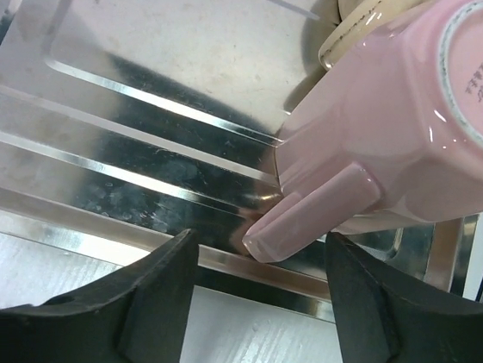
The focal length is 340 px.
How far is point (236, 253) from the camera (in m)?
0.18
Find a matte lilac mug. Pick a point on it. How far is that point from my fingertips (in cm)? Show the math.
Where the fingertips would meet: pixel (261, 238), depth: about 14.9 cm
Matte lilac mug: pixel (422, 129), depth: about 9.9 cm
Forward = object depth - fingertip depth = 9.9 - 14.9 = -5.0 cm
Right of the fingertips: about 4.8 cm
Down from the fingertips: about -3.8 cm
Distance = sqrt(forward^2 + right^2 + down^2) = sqrt((-5.0)^2 + 4.8^2 + (-3.8)^2) = 7.9 cm
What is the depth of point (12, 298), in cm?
15.9
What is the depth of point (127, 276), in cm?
9.0
